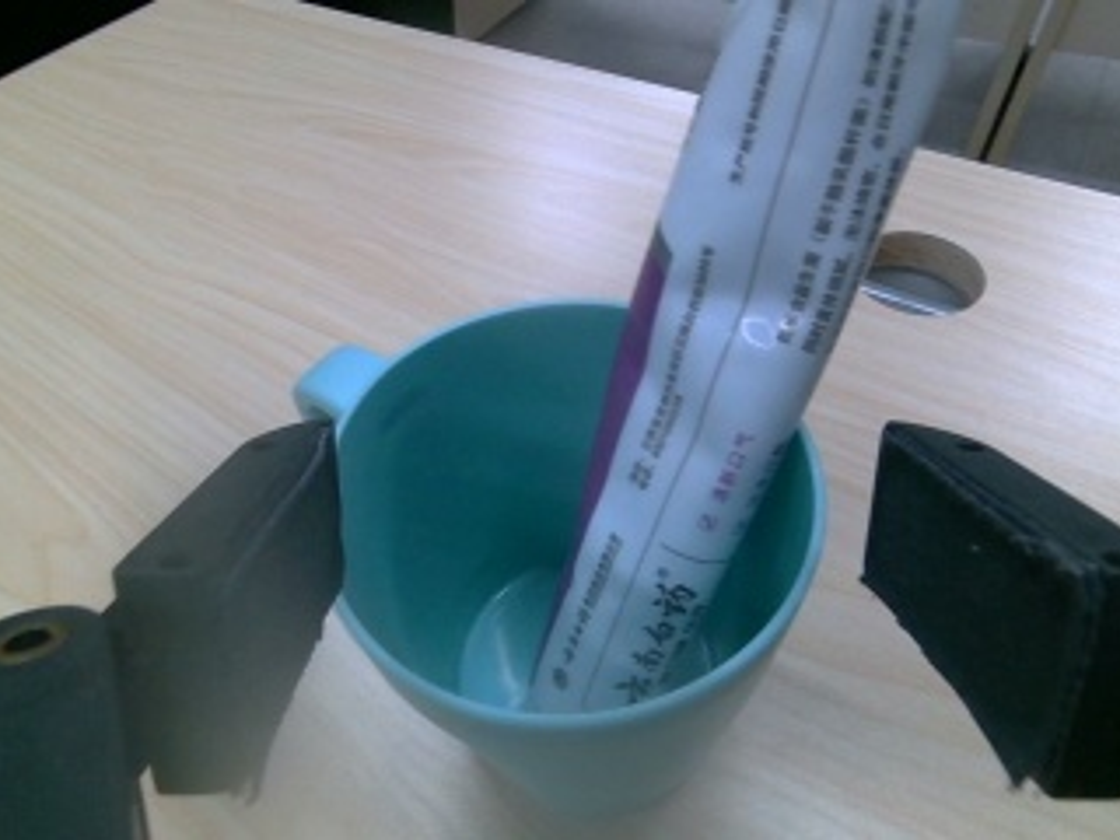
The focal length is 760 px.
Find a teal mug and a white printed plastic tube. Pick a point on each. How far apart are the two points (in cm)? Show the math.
Teal mug: at (463, 418), depth ≈ 17.2 cm
White printed plastic tube: at (824, 82), depth ≈ 10.4 cm
Difference across the image ≈ 7.3 cm
Depth difference = 17.2 - 10.4 = 6.8 cm
Distance = √(difference across the image² + depth difference²) = √(7.3² + 6.8²) = 10.0 cm
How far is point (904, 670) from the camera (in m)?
0.20
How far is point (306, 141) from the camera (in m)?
0.41
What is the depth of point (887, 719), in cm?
19.6
